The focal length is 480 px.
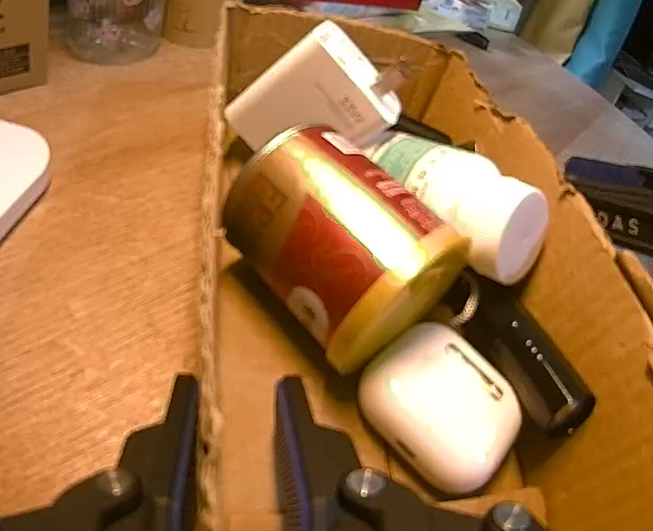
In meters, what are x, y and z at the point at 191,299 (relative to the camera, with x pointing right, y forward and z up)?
(-0.046, 0.160, -0.012)

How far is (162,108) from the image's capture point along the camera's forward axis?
0.770ft

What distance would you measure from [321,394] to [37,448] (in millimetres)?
87

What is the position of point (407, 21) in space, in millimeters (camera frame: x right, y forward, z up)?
(96, 461, 256)

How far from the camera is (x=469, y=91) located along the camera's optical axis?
22.0cm

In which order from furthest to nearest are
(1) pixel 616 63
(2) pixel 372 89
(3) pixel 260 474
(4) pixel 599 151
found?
1. (1) pixel 616 63
2. (4) pixel 599 151
3. (2) pixel 372 89
4. (3) pixel 260 474

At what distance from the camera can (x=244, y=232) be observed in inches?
5.74

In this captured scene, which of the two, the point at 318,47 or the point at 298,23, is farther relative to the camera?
the point at 298,23

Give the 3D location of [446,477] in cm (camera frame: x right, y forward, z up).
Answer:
(3.7, 12.7, -6.0)

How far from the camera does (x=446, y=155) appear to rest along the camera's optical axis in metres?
0.167

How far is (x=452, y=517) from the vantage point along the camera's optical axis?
7.8 cm

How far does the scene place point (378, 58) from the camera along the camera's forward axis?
0.230 m

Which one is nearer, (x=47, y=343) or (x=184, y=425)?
(x=184, y=425)

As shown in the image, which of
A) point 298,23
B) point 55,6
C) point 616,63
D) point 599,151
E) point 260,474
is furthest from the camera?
point 616,63

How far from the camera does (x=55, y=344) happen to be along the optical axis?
0.427 ft

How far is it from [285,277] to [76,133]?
0.461 ft

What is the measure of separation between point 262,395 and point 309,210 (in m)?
0.057

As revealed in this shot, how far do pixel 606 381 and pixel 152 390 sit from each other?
0.463ft

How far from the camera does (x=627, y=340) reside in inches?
4.95

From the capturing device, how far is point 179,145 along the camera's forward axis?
0.216 m

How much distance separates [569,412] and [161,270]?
5.71 inches

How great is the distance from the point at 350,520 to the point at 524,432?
0.347ft

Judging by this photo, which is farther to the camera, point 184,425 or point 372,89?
point 372,89
